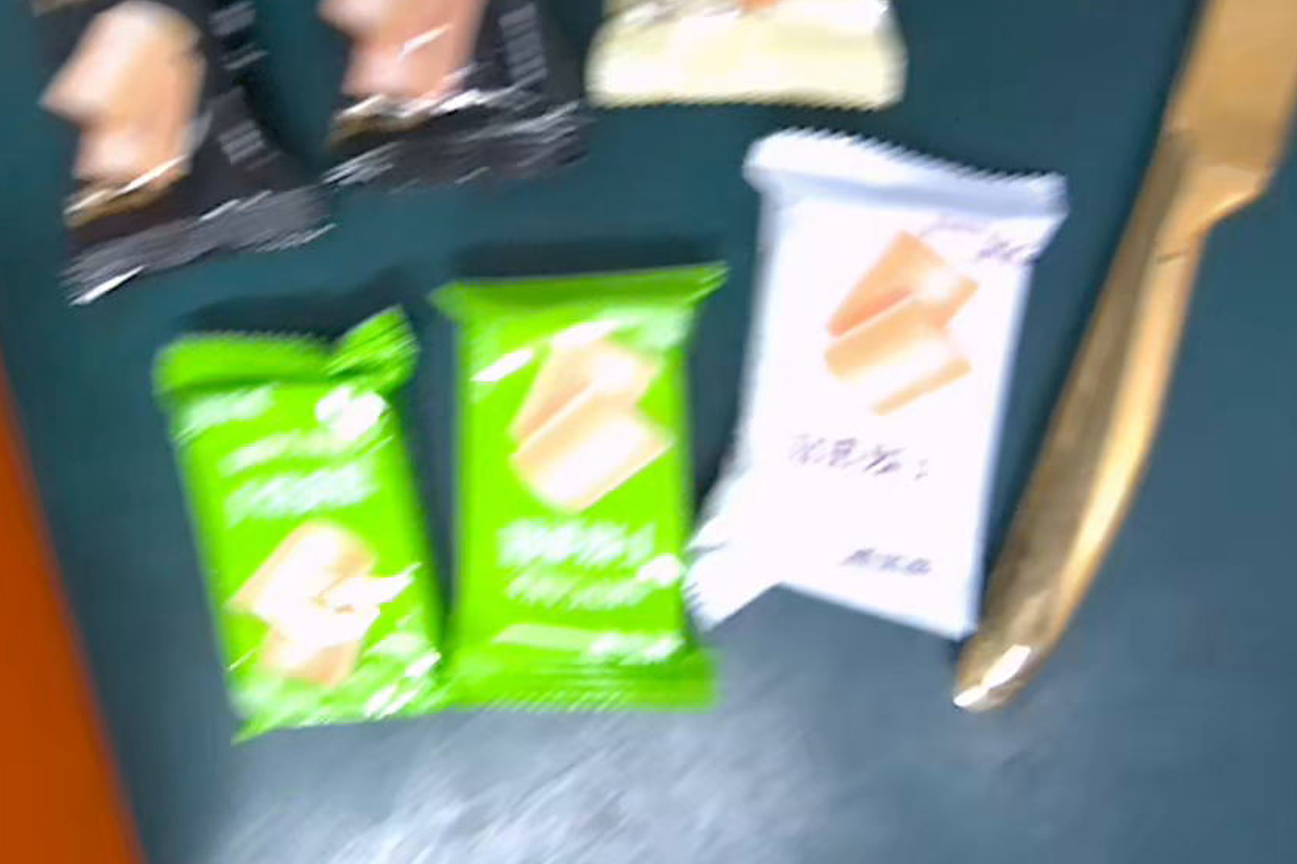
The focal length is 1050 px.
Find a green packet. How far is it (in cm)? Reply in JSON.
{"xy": [567, 632], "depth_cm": 21.2}
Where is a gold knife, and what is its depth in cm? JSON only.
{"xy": [1263, 24], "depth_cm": 19.1}
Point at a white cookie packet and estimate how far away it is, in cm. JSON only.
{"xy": [900, 243], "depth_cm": 19.5}
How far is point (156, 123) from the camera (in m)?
0.209
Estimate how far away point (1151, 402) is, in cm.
20.1
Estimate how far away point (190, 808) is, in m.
0.245
